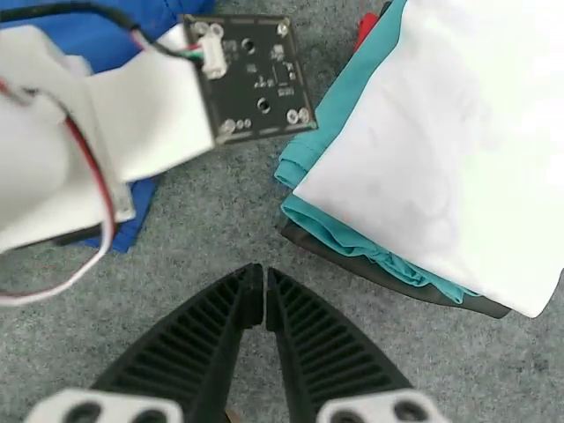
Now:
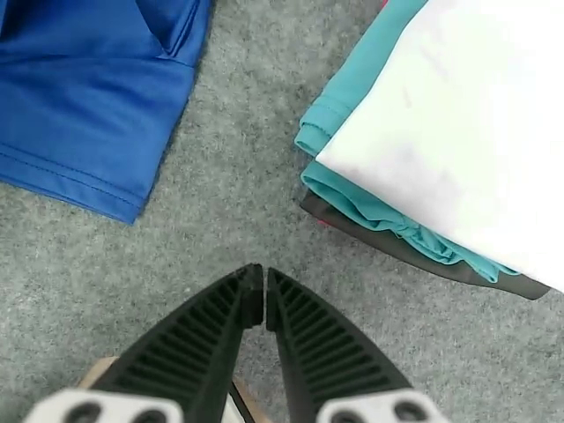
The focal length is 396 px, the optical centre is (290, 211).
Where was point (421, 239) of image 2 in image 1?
[393, 263]
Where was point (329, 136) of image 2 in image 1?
[305, 170]
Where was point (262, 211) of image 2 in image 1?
[246, 238]
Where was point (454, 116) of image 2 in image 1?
[416, 154]
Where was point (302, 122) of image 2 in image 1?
[281, 158]
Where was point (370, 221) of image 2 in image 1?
[345, 248]
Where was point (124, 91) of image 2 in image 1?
hidden
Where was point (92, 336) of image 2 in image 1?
[85, 359]
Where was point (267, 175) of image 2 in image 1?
[251, 205]
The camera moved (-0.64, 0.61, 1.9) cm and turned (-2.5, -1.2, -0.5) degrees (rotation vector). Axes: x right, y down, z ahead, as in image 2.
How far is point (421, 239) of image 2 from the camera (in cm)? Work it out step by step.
Match in image 1: (393, 263)
Lens distortion: small
Without the rotation = (393, 263) rotated by (2.5, 1.2, 0.5) degrees = (401, 247)
Shift in x = 401 - 421 = -20 px
Pixels from centre = 401 - 290 = 111 px
Depth = (focal length × move right - pixels from centre × move ahead) / shift = (396 × (-0.64) - 111 × 1.9) / (-20) = (-253.44 - 210.9) / (-20) = -464.34 / (-20) = 23.2 cm
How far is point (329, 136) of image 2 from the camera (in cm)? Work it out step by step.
Match in image 1: (305, 170)
Lens distortion: small
Without the rotation = (305, 170) rotated by (2.5, 1.2, 0.5) degrees = (314, 153)
Shift in y = 153 - 136 = 17 px
Pixels from centre = 153 - 211 = -58 px
Depth = (focal length × move down - pixels from centre × move ahead) / shift = (396 × 0.61 - (-58) × 1.9) / 17 = (241.56 - (-110.2)) / 17 = 351.76 / 17 = 20.7 cm
